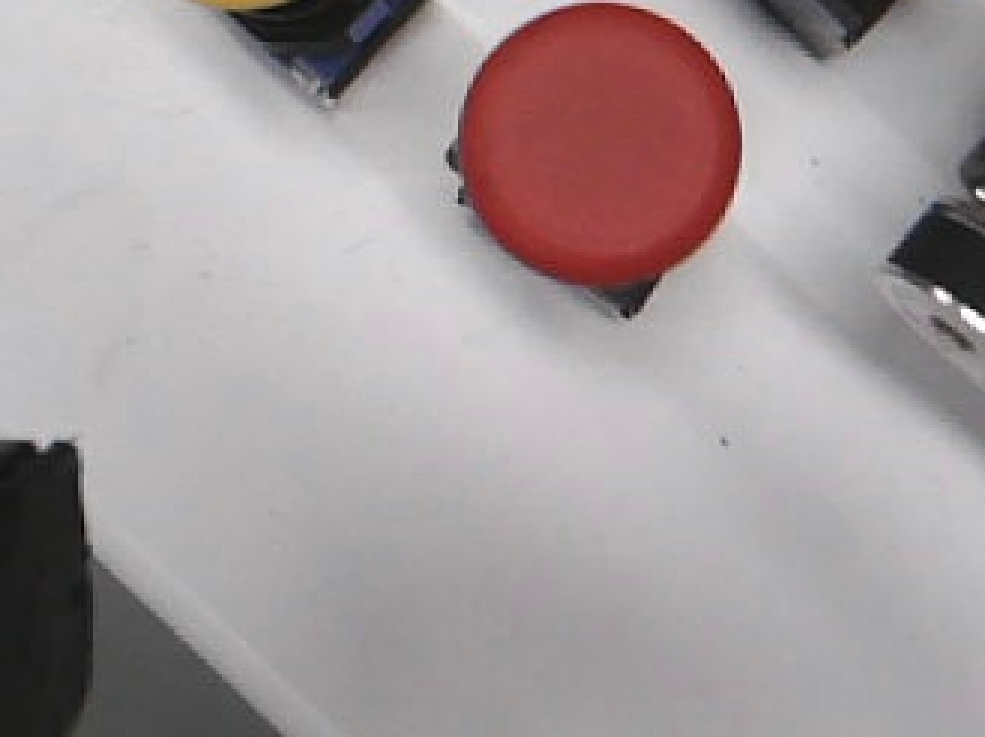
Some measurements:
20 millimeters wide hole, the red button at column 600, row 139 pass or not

No

